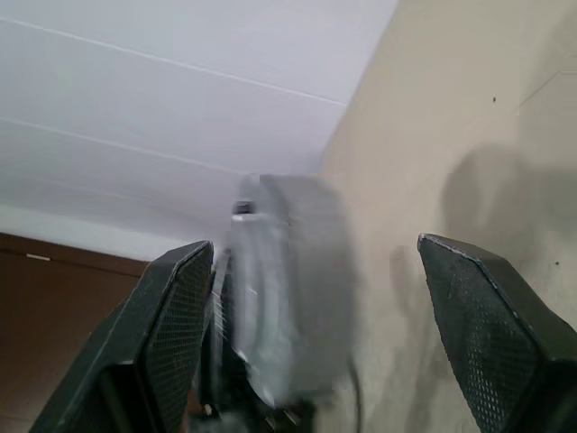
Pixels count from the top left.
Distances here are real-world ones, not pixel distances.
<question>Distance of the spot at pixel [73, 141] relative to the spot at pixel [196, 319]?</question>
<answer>roughly 94.5 centimeters</answer>
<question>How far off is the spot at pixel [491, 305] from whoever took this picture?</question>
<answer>roughly 6.8 centimeters</answer>
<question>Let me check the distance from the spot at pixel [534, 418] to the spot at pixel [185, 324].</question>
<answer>roughly 6.7 centimeters</answer>
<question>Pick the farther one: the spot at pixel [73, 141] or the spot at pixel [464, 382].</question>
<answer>the spot at pixel [73, 141]</answer>
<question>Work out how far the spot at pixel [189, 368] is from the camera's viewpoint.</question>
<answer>roughly 8.0 centimeters</answer>
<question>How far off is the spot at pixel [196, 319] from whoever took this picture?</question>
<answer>roughly 8.7 centimeters</answer>
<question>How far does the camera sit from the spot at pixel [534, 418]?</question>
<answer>roughly 6.0 centimeters</answer>
